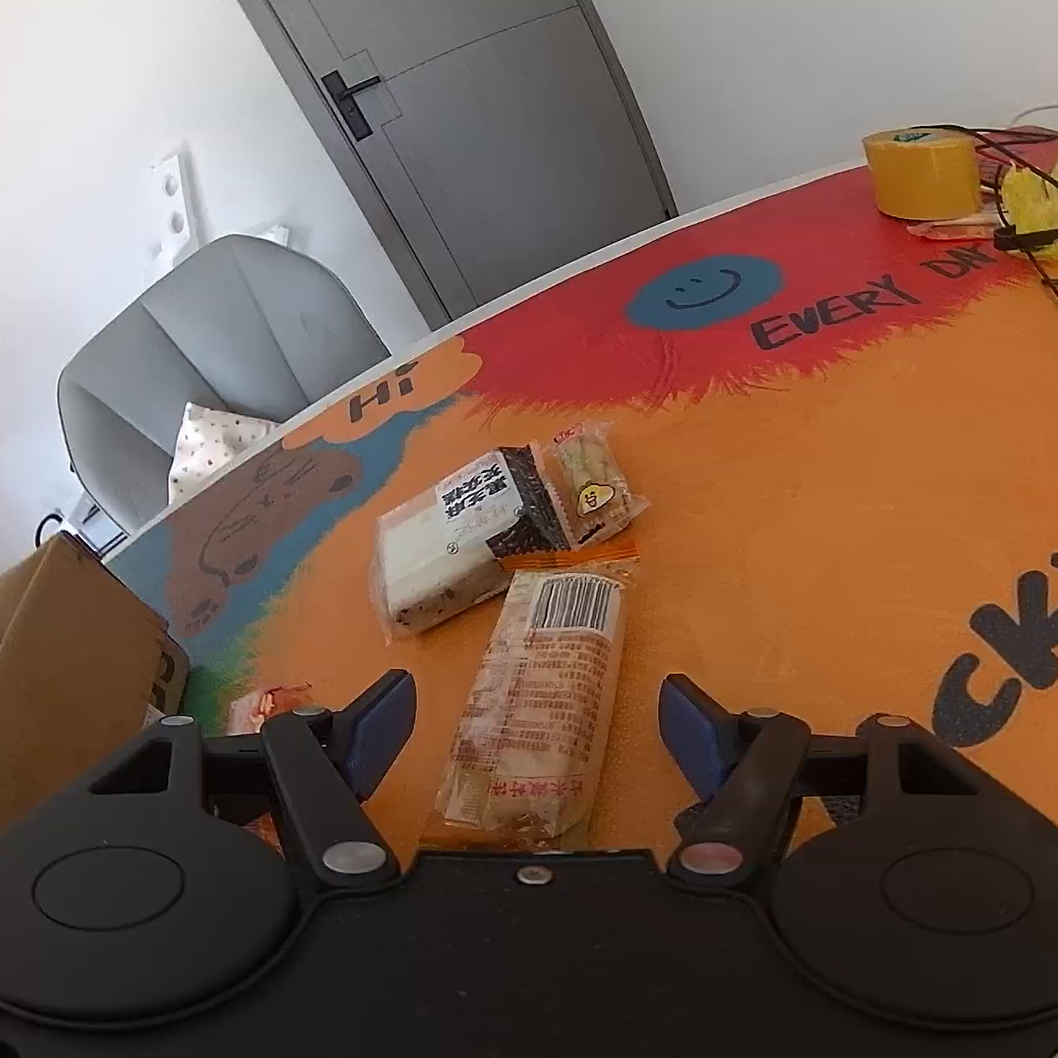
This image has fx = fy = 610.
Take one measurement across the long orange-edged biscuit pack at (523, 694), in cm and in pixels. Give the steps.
Actual span ≈ 4.0 cm
Opposite edges: (473, 683), (611, 714)
Span in pixels = √((611 − 473)² + (714 − 683)²) = 141 px
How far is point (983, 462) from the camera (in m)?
0.168
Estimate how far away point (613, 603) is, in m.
0.174
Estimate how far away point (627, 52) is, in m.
1.277
